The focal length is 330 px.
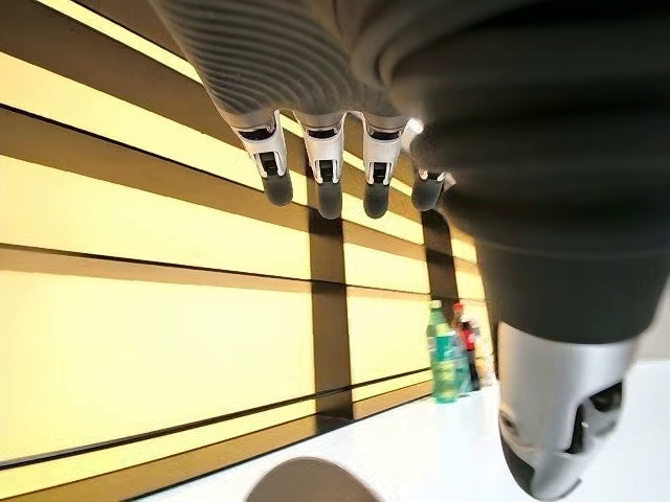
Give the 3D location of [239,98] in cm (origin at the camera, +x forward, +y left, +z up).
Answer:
(8.4, 2.6, 4.4)

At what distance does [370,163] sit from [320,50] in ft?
0.35

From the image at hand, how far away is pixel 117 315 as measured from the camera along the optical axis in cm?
52.4

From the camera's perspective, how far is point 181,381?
1.880 feet

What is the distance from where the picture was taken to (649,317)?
75mm

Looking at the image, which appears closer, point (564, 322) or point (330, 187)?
point (564, 322)

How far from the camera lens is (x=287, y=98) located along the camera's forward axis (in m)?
0.08

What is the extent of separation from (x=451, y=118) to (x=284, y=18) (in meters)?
0.03

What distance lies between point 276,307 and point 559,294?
2.324 feet

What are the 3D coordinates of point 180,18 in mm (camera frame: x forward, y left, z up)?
(65, 32, 50)

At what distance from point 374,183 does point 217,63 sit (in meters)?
0.12

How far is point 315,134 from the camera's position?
0.444 ft

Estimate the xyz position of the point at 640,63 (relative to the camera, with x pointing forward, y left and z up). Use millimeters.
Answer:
(40, -37, 25)

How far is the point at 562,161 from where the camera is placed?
0.158 feet

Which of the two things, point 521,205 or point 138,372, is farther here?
point 138,372

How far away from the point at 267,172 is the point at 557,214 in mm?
140

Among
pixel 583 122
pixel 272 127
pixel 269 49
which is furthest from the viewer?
pixel 272 127

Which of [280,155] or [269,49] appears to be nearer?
[269,49]

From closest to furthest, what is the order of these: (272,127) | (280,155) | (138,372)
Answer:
(272,127) → (280,155) → (138,372)

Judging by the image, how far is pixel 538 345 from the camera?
0.263 ft

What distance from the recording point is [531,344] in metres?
0.08

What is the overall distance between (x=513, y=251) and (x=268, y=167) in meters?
0.13

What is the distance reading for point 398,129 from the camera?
160 millimetres
